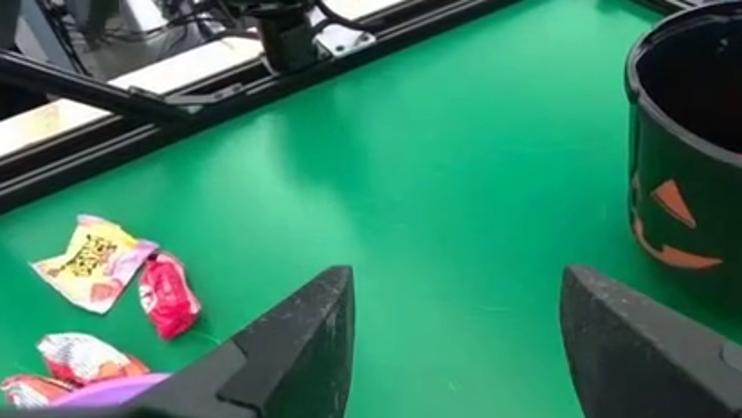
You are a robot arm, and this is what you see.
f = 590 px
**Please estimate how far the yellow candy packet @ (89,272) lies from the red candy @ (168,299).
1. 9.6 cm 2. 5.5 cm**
1. 9.6 cm

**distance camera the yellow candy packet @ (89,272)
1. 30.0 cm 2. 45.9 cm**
2. 45.9 cm

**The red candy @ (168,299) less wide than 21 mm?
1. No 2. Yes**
1. No

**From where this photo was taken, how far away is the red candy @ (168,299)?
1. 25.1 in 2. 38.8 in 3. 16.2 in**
3. 16.2 in

